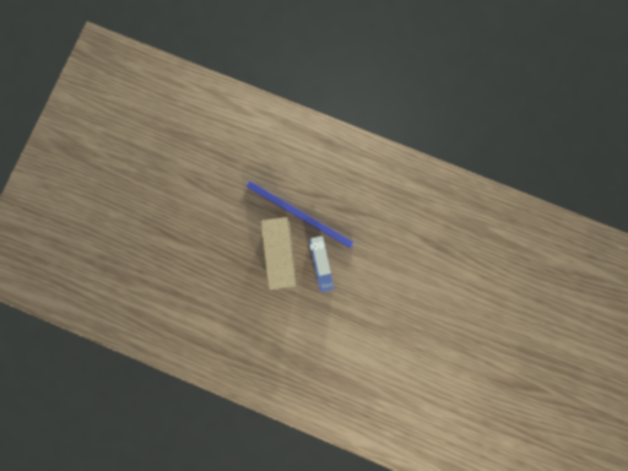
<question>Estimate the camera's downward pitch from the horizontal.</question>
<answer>84°</answer>
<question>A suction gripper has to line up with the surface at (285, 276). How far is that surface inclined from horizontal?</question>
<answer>0°</answer>
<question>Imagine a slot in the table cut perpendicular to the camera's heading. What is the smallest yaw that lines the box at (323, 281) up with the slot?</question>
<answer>78°</answer>
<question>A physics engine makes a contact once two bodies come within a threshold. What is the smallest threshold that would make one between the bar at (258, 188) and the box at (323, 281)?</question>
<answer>13 mm</answer>
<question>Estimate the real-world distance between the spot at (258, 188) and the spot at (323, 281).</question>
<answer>236 mm</answer>
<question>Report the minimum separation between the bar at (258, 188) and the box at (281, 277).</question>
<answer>19 mm</answer>
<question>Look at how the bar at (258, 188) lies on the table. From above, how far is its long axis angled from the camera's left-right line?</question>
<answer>31°</answer>
